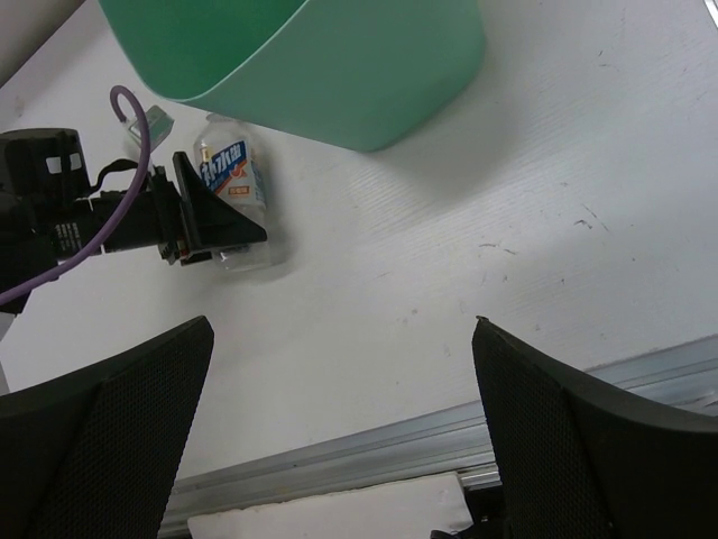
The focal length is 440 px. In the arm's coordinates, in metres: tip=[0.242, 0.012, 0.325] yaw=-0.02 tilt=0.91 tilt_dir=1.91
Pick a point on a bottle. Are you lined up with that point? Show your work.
Bottle: at (226, 156)
Spot straight below the gripper: (485, 276)
Gap right in the picture ≈ -0.269 m
Gap up in the picture ≈ 0.128 m
Picture right, in the arm's axes = (cos(yaw), sin(yaw)) = (cos(-0.02), sin(-0.02)) = (1.000, -0.020)
Picture up, in the arm's axes = (-sin(yaw), cos(yaw)) = (0.020, 1.000)
Move = gap right * picture right + gap up * picture up = -0.269 * (1.000, -0.020) + 0.128 * (0.020, 1.000) = (-0.266, 0.133) m
Target = tip + move = (0.242, 0.012) + (-0.266, 0.133) = (-0.024, 0.145) m
Length of the move = sqrt((-0.266)^2 + 0.133^2) = 0.297 m
Lined up (within 0.02 m)? 0.297 >= 0.02, so no
